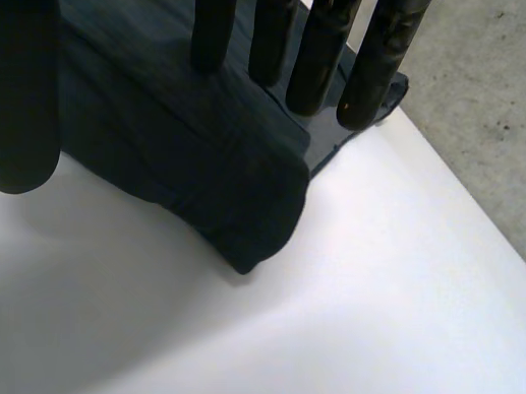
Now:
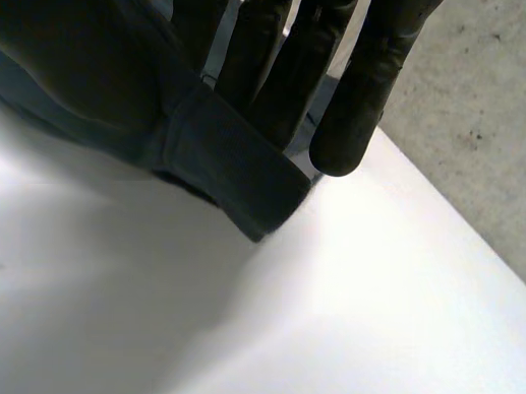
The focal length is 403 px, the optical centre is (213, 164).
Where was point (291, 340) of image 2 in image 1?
[300, 291]
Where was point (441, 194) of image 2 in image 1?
[460, 183]
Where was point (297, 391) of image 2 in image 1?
[302, 338]
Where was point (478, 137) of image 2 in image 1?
[505, 128]
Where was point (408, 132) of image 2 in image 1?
[433, 119]
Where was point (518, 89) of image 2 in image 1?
out of view
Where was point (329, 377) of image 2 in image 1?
[333, 330]
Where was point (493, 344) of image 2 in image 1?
[500, 328]
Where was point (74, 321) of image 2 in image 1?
[96, 241]
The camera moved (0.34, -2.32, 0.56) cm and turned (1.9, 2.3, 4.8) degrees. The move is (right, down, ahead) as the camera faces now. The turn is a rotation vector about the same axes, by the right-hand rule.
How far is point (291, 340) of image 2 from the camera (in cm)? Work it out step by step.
Match in image 1: (300, 291)
Lens distortion: small
Without the rotation = (300, 291) rotated by (-1.9, -2.3, -4.8) degrees = (295, 298)
Shift in y = 298 − 340 = -42 px
Pixels from centre = 298 − 164 = 134 px
Depth = (focal length × move down − pixels from centre × move ahead) / shift = (403 × (-2.32) − 134 × 0.56) / (-42) = (-934.96 − 75.04) / (-42) = -1010 / (-42) = 24.0 cm
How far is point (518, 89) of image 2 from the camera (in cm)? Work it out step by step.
Match in image 1: out of view, so can't triangulate
Depth ≈ 44.9 cm
